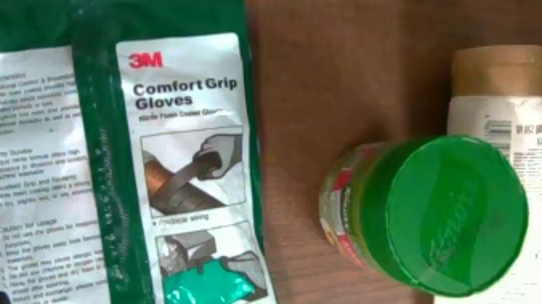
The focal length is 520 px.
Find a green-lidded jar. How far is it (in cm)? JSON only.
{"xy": [422, 205], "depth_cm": 20.5}
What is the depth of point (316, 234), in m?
0.28
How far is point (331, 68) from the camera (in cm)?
29.0
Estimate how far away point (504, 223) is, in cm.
21.2
